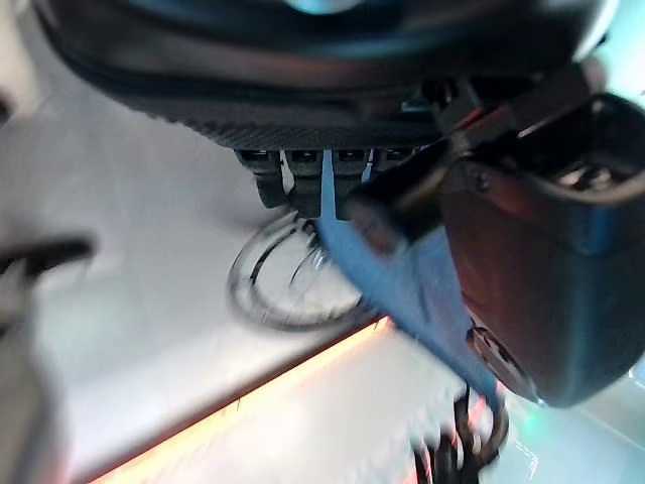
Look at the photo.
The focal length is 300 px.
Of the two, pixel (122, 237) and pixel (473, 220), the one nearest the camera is pixel (473, 220).
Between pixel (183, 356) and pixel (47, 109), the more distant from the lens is pixel (183, 356).
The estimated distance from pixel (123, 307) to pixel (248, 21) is 33.5 inches.
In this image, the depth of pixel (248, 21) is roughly 1.7 inches.
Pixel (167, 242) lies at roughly 27.9 inches from the camera.
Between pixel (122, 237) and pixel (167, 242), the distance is 3.4 inches.
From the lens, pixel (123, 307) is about 28.2 inches away.
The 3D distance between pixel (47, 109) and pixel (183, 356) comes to 25.9 inches.
